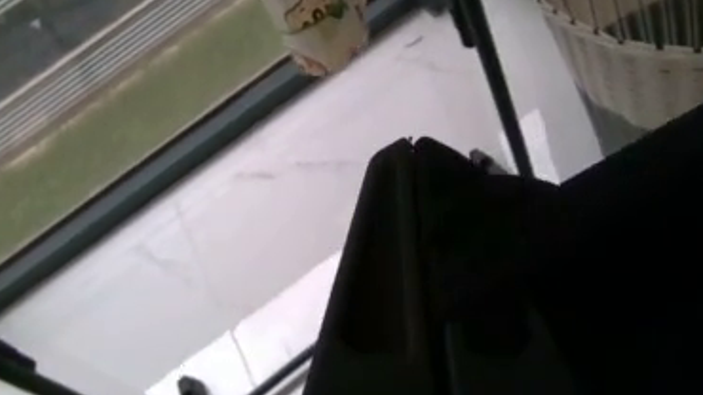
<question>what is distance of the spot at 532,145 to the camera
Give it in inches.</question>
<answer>~51.5 in</answer>
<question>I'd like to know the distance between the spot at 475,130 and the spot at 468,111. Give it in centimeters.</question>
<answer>~6.8 cm</answer>
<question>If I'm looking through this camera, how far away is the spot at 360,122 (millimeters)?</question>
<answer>~1533 mm</answer>
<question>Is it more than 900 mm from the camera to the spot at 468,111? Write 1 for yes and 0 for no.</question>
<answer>1</answer>
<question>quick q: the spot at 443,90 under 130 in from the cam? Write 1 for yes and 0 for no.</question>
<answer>1</answer>
